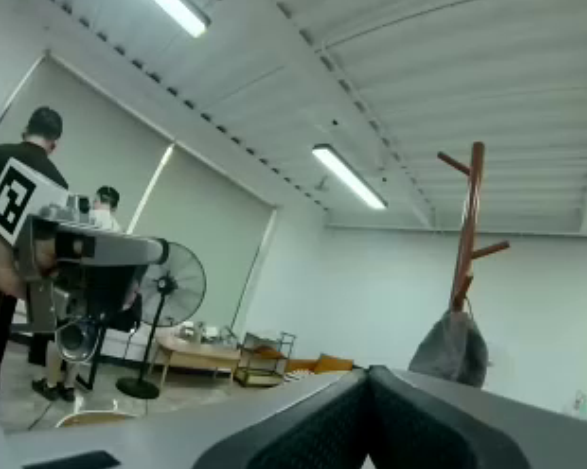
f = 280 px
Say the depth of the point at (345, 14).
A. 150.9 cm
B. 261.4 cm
A.
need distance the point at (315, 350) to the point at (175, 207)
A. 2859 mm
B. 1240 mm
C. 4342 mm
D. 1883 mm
A.
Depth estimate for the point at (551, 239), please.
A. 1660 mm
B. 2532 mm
B.
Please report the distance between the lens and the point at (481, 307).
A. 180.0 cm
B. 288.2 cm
B.
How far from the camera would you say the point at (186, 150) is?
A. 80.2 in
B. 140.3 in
B.
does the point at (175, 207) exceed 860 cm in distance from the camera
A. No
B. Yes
A.
